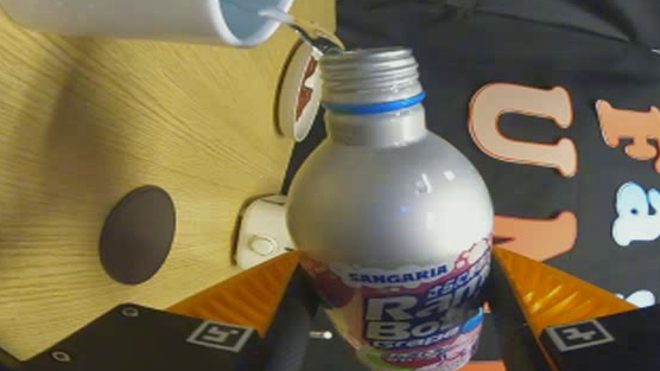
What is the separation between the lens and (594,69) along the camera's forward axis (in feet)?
2.76

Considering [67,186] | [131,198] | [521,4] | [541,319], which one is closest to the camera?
[541,319]

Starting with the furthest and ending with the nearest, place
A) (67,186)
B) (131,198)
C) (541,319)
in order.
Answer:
(131,198), (67,186), (541,319)

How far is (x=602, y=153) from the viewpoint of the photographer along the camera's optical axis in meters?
0.82

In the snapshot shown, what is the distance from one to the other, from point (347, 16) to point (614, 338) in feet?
3.19

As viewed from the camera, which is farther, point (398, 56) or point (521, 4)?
point (521, 4)

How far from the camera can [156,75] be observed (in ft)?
0.74

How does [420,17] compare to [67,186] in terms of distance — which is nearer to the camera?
[67,186]

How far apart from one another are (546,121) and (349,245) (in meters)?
0.92

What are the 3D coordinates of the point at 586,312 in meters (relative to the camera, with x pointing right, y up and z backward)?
(0.067, -0.044, -0.085)

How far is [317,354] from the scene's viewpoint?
79.2cm

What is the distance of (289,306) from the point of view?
115mm

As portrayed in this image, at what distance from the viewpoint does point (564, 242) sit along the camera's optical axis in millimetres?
794

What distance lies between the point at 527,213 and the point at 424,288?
0.83 meters

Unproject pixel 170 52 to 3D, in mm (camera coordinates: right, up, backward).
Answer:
(-110, 95, -231)

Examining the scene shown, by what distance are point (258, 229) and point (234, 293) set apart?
0.42 m

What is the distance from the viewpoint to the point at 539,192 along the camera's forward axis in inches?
32.26

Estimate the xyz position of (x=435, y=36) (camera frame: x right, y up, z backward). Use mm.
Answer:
(255, 420, -865)

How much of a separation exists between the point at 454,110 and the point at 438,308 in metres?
0.82

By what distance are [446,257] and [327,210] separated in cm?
3.5

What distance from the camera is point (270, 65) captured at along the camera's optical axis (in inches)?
18.59

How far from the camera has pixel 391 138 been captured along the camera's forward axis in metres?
0.10

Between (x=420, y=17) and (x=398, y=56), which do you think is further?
(x=420, y=17)
